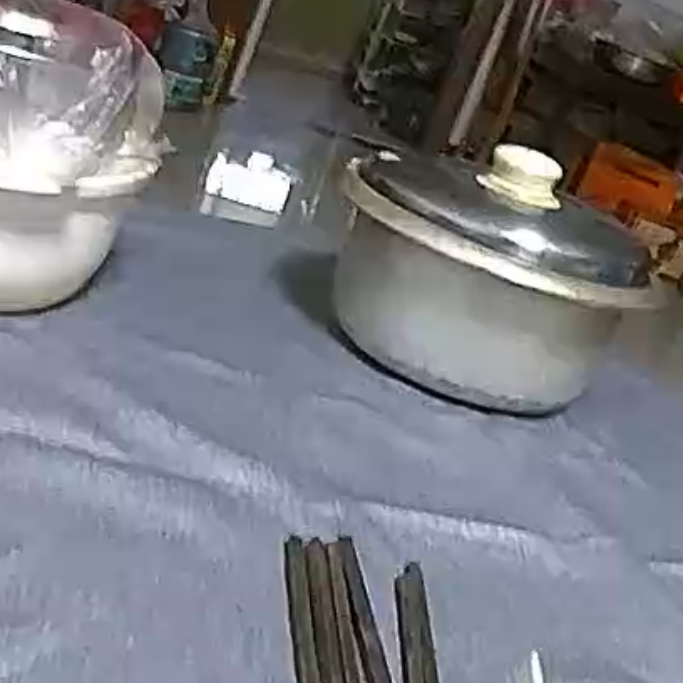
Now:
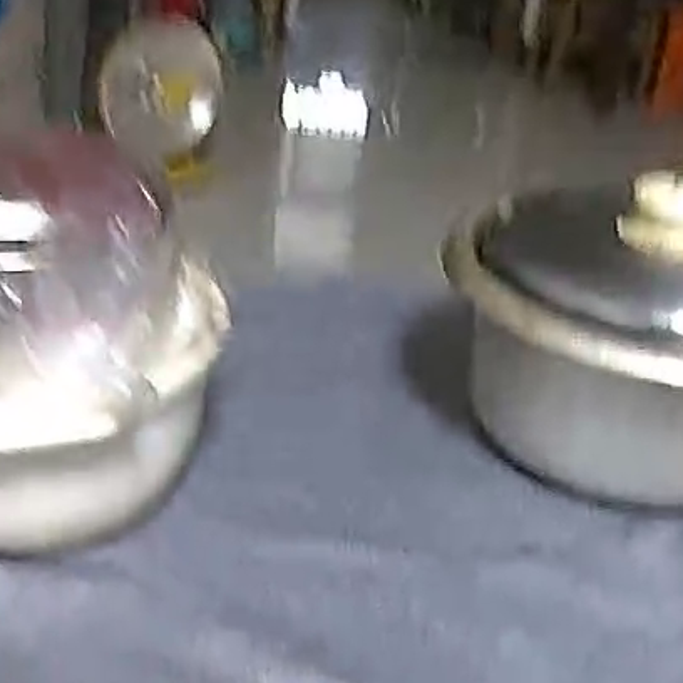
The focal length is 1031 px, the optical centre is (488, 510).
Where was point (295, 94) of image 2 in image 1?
[224, 162]
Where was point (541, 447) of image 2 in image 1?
[381, 332]
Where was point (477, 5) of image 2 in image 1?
[415, 106]
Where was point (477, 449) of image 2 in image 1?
[330, 338]
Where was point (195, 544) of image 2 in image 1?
[86, 331]
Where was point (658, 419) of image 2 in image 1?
[479, 310]
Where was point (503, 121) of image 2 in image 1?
hidden
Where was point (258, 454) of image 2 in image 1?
[149, 296]
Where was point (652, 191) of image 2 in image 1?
[509, 151]
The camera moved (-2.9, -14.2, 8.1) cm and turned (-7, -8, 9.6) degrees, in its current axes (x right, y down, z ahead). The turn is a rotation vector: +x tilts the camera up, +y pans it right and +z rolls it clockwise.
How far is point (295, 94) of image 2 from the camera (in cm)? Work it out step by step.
Same point in image 1: (224, 162)
Lens distortion: too large to triangulate
Depth ≈ 340.4 cm
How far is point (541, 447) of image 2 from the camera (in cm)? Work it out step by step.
Same point in image 1: (381, 332)
Lens distortion: small
Without the rotation = (381, 332) rotated by (7, 8, -9.6) degrees = (484, 210)
Parallax in y = 210 - 447 = -237 px
Pixels from centre = 210 - 510 = -300 px
Depth = (focal length × move down - pixels from centre × move ahead) / parallax = (1031 × (-14.2) - (-300) × 8.1) / (-237) = (-14640.2 - (-2430)) / (-237) = -12210.2 / (-237) = 51.5 cm
